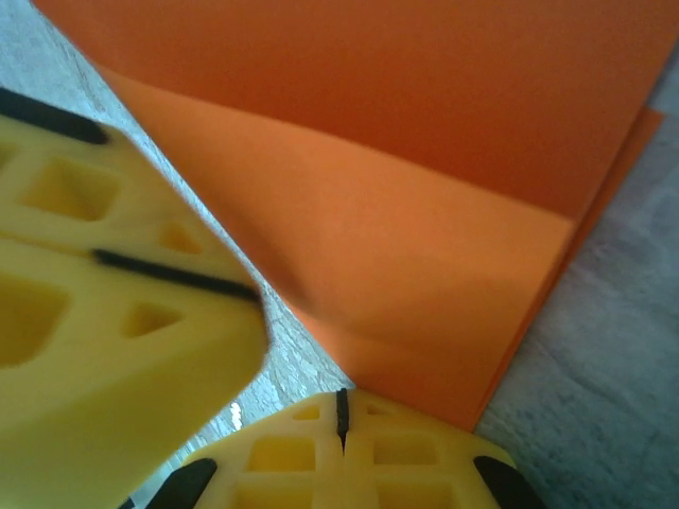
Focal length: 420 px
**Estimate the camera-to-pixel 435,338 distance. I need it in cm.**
Roughly 7 cm from the viewpoint.

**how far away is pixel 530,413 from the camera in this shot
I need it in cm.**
Looks like 6 cm.

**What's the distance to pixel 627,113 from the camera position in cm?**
Close to 4 cm.

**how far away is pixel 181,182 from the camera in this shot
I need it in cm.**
13 cm from the camera.

